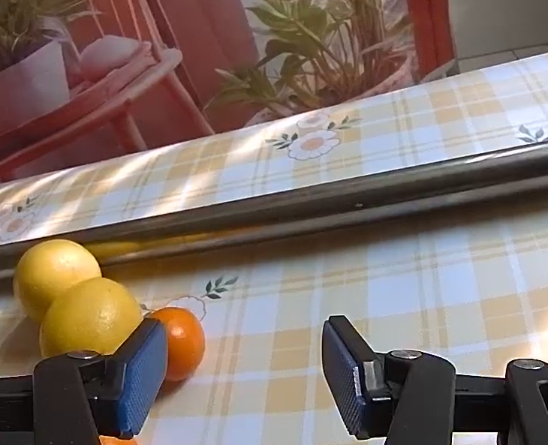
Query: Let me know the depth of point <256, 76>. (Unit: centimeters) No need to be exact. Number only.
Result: 82
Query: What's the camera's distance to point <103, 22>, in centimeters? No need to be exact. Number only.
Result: 67
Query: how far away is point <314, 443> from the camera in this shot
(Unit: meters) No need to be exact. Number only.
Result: 0.23
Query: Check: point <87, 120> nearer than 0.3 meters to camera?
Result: No.
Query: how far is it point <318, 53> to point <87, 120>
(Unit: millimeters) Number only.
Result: 366
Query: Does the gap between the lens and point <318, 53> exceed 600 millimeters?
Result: Yes.
